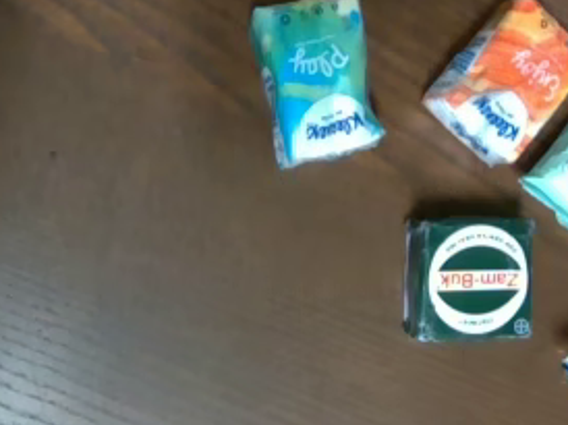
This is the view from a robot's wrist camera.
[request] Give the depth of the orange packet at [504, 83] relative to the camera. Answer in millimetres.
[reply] It's roughly 331 millimetres from the lens.
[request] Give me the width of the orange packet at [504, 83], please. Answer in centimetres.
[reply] I'd estimate 5.3 centimetres.
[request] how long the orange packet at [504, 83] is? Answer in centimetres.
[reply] About 7.5 centimetres.
